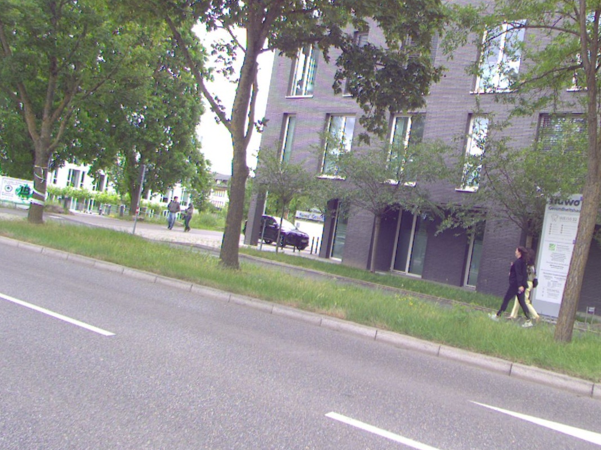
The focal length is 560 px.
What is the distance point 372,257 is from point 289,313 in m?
13.5

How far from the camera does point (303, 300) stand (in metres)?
9.49

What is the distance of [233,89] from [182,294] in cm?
451

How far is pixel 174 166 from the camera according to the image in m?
36.8

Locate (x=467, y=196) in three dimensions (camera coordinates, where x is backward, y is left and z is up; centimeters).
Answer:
(-1632, -506, 86)

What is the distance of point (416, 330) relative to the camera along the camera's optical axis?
7.80 m

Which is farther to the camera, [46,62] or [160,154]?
[160,154]

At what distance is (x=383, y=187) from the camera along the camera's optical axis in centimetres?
1915

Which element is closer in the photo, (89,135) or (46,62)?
(46,62)

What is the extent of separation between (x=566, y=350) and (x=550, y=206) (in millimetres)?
6729

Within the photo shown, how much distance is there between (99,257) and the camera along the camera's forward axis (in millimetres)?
12684

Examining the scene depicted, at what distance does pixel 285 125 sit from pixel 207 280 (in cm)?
1680

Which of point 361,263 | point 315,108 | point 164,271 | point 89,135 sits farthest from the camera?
point 89,135

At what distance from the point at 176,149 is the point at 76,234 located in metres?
20.6

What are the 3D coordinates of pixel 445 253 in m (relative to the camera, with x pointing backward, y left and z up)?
(-21.08, -5.65, -1.09)

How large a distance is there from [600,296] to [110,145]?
2977 centimetres

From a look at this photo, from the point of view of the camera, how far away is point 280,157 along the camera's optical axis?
2274 centimetres

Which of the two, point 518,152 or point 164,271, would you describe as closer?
point 164,271

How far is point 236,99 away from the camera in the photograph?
12.3 metres

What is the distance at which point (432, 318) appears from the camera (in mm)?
9293

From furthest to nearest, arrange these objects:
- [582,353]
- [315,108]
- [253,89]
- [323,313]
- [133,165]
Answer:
[133,165]
[315,108]
[253,89]
[323,313]
[582,353]

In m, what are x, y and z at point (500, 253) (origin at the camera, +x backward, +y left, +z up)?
(-18.00, -6.76, -0.92)

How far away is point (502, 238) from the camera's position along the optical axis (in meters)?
18.0
